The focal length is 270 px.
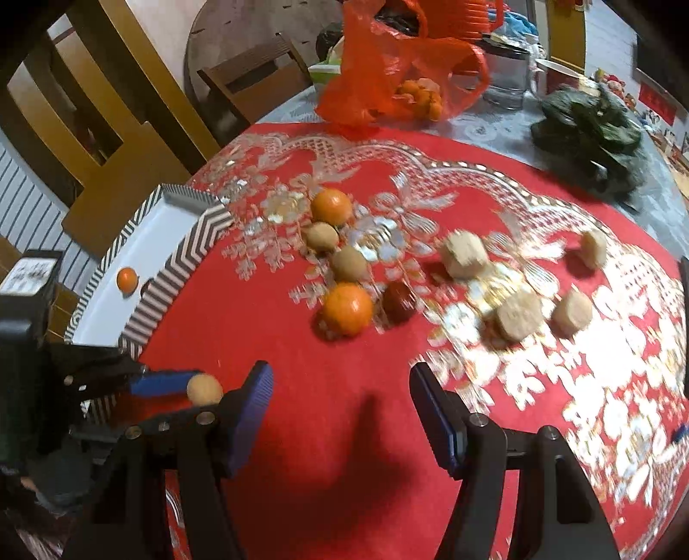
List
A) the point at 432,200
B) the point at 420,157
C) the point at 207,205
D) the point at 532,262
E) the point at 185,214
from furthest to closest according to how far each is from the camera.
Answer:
the point at 185,214, the point at 207,205, the point at 420,157, the point at 432,200, the point at 532,262

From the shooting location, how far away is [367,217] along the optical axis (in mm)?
219

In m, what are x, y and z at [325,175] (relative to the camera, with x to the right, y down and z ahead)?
(-0.015, -0.131, 0.263)

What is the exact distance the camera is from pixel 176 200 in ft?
1.126

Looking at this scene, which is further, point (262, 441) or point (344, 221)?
point (344, 221)

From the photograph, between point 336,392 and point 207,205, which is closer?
point 336,392

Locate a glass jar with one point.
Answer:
(506, 82)

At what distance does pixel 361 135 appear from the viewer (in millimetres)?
284

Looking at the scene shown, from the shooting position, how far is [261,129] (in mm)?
386

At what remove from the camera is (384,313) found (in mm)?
176

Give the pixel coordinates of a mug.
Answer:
[560, 80]

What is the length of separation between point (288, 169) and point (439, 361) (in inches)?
10.55

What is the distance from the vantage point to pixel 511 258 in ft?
0.544

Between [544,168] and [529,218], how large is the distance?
98 millimetres

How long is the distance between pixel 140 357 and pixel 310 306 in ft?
0.679

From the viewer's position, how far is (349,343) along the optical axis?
173mm

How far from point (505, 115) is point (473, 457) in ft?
1.401

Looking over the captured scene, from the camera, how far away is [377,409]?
0.490 feet

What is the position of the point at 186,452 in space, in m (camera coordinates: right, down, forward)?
(-0.044, 0.044, 0.057)
